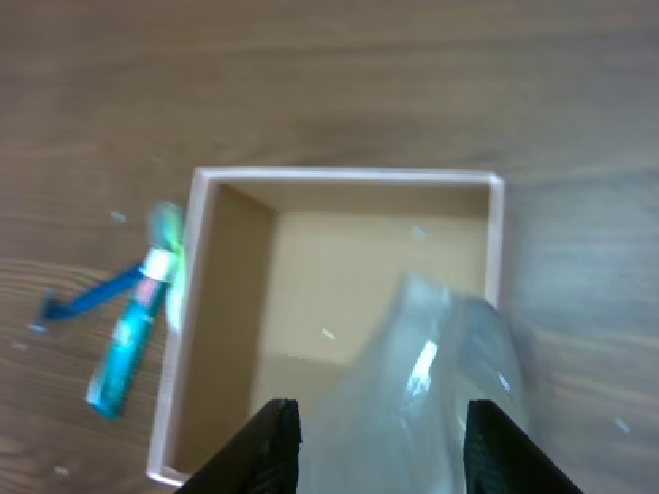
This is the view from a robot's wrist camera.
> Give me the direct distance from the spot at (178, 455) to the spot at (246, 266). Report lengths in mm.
Approximately 136 mm.
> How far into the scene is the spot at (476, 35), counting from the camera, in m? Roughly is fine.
Approximately 0.39 m.
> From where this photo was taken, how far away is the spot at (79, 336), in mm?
Approximately 479 mm.
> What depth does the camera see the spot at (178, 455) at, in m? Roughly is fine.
Approximately 0.33 m.
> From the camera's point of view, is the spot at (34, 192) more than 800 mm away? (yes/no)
No.
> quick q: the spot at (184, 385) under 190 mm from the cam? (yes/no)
No.
